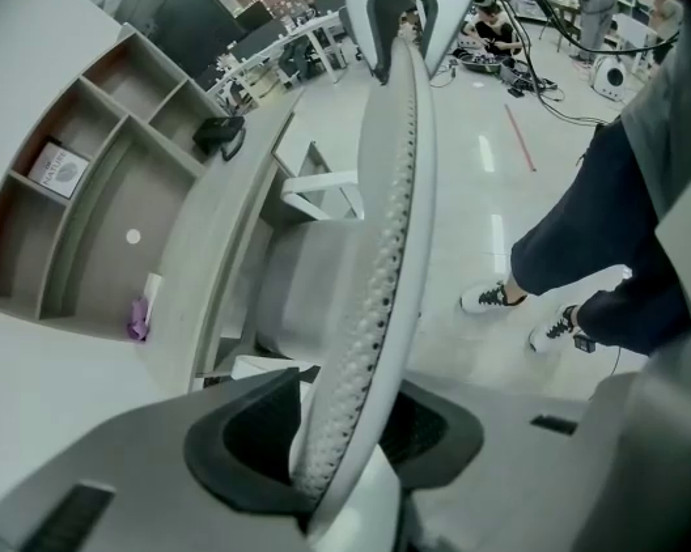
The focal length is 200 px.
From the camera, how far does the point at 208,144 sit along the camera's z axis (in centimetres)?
58.2

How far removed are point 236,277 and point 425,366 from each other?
0.811 meters

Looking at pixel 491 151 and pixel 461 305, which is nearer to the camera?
pixel 461 305

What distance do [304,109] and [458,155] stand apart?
5.957ft

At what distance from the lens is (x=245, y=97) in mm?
2242

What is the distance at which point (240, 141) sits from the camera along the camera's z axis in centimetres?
51.8

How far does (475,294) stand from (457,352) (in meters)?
0.255

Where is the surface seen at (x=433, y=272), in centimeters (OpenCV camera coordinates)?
(41.6, -1.5, 89.4)

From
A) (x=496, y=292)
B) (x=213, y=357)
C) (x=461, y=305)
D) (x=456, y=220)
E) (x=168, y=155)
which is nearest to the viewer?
(x=213, y=357)

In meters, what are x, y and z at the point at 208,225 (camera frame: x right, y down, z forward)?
(-0.354, -0.132, 0.436)

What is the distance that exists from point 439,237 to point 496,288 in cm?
36.2

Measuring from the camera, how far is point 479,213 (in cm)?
88.6

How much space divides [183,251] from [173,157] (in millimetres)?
371

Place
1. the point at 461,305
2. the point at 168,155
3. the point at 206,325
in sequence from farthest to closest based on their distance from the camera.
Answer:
the point at 461,305 → the point at 168,155 → the point at 206,325

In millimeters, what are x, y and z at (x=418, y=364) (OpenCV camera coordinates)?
(321, 386, 805)

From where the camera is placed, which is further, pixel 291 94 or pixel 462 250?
pixel 462 250

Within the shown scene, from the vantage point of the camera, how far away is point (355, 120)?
143.3 centimetres

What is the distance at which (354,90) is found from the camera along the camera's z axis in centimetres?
161.2

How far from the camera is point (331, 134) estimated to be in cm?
147.8

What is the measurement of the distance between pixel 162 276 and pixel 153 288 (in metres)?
0.055

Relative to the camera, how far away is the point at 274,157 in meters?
0.513

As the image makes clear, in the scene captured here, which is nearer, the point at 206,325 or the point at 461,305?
the point at 206,325

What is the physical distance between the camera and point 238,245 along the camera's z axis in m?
0.449
